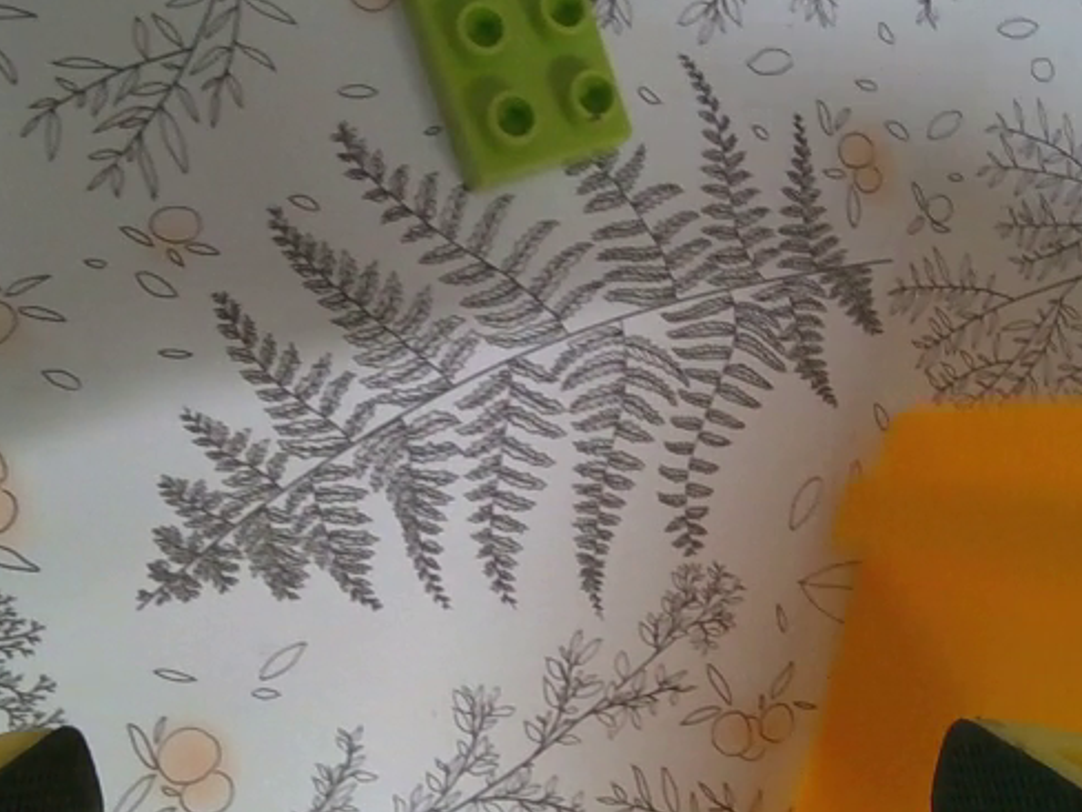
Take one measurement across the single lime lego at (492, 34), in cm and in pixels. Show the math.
True size ≈ 3.1 cm
Endpoints: (425, 57), (589, 2)
Size in the image = sqrt((589 - 425)^2 + (57 - 2)^2) = 173 px
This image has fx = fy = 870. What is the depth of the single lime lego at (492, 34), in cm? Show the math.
Distance = focal length * true size / size in the image = 870 * 3.1 / 173 = 15.6 cm
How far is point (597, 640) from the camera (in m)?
0.169
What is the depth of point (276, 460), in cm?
15.2
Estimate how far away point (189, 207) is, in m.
0.149
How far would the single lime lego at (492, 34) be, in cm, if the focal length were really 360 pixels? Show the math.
Distance = focal length * true size / size in the image = 360 * 3.1 / 173 = 6.5 cm
